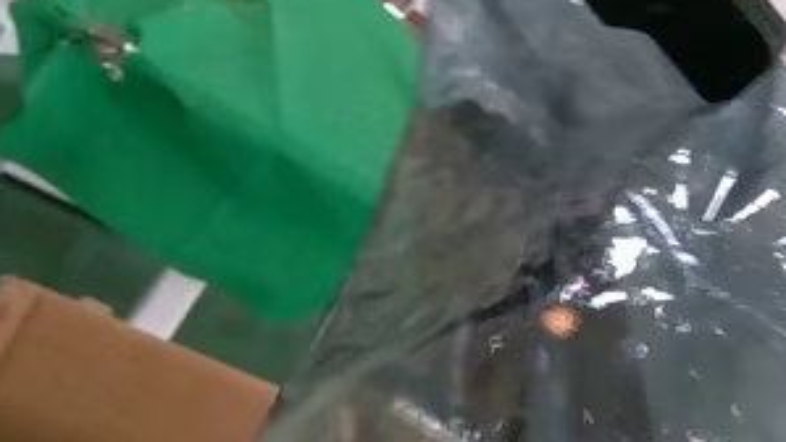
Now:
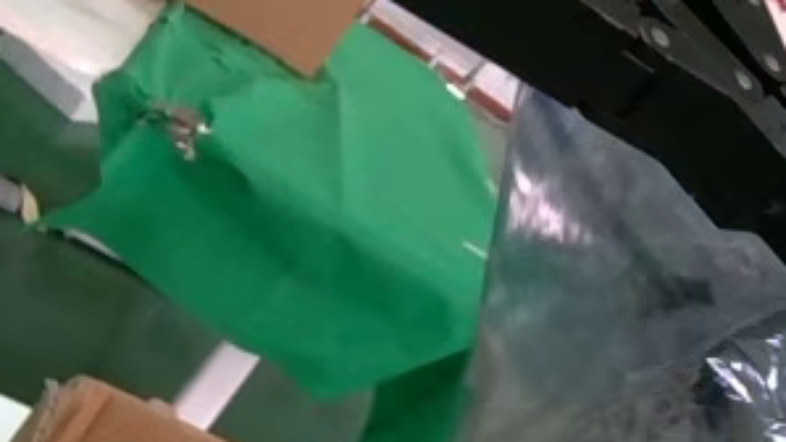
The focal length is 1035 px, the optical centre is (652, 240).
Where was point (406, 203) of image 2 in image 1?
[344, 119]
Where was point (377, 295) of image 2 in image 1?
[319, 212]
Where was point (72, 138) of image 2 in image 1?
out of view
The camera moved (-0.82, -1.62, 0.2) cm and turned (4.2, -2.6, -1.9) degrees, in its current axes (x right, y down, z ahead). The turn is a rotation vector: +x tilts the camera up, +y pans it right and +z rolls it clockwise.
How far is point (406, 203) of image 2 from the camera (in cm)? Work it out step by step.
In image 1: (344, 119)
Lens distortion: small
Corrected for the turn = (344, 119) rotated by (-4.2, 2.6, 1.9) degrees = (399, 187)
Parallax in y = 187 − 203 = -16 px
Pixels from centre = 187 − 240 = -53 px
Depth = (focal length × move down − pixels from centre × move ahead) ÷ parallax = (1035 × (-1.62) − (-53) × 0.2) ÷ (-16) = (-1676.7 − (-10.6)) ÷ (-16) = -1666.1 ÷ (-16) = 104.1 cm
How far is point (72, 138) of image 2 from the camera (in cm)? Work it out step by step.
In image 1: out of view, so can't triangulate
Estimated depth ≈ 239.7 cm
